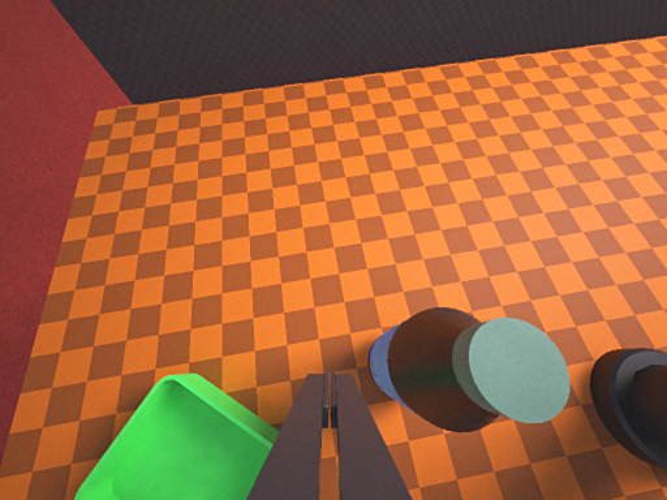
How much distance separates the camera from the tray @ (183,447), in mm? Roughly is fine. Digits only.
213
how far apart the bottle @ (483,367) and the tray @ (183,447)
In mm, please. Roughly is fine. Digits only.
251
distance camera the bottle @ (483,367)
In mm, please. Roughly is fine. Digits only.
80
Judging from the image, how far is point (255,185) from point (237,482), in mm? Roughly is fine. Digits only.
289
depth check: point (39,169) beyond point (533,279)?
yes
